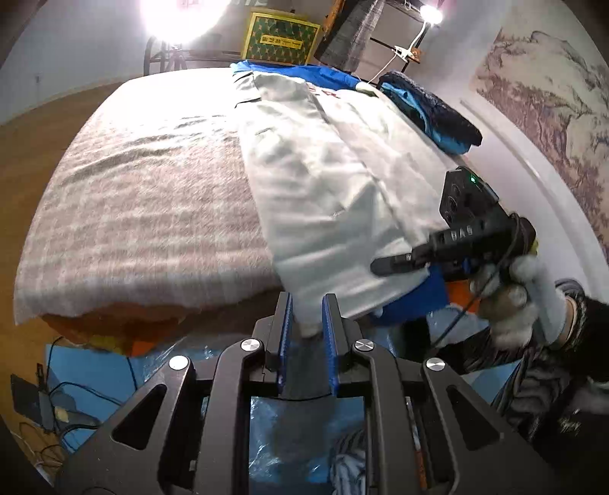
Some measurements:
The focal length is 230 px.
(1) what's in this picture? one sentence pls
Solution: A wrist-camera view of a black two-jaw gripper in front of a bed with a plaid cover, with white fabric and other clothes on it and a gloved hand holding another black gripper device on the right.
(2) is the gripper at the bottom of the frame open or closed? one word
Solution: Open
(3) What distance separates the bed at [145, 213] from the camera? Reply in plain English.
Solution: 8 inches, roughly.
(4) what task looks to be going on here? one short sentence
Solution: Someone seems to be handling or folding clothes on a bed with hand-held grippers.
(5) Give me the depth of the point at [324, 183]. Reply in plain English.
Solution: I'd say 10 inches.
